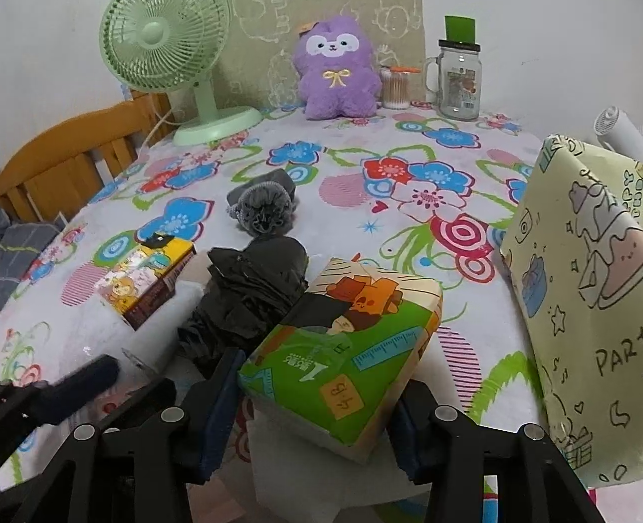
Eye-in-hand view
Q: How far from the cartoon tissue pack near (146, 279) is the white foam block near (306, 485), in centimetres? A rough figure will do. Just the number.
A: 16
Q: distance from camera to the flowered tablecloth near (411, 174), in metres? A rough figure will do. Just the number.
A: 0.30
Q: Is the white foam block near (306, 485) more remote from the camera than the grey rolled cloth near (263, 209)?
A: No.
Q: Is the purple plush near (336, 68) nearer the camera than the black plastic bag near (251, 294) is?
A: No.
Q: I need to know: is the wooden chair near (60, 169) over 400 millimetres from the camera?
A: Yes.
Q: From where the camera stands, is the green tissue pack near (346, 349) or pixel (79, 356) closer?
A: green tissue pack near (346, 349)
